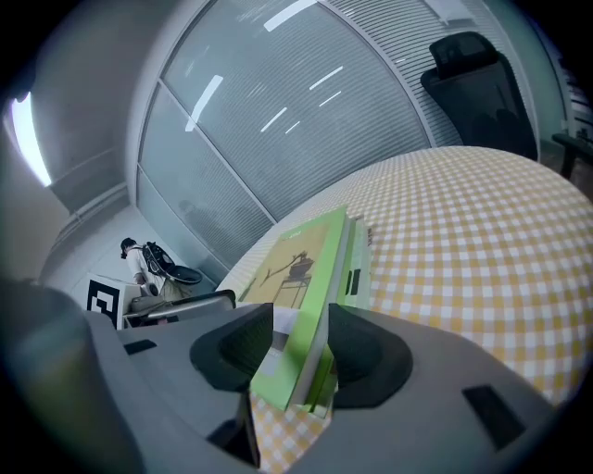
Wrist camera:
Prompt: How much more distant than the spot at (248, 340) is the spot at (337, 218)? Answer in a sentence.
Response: Seen from the camera, the spot at (337, 218) lies further off than the spot at (248, 340) by about 108 millimeters.

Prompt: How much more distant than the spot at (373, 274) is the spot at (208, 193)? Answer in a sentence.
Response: Seen from the camera, the spot at (208, 193) lies further off than the spot at (373, 274) by about 872 millimeters.

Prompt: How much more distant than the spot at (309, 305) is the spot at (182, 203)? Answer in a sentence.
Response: Seen from the camera, the spot at (182, 203) lies further off than the spot at (309, 305) by about 1086 millimeters.

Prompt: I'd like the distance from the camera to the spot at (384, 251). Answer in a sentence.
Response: The estimated depth of the spot at (384, 251) from the camera is 179 millimeters.

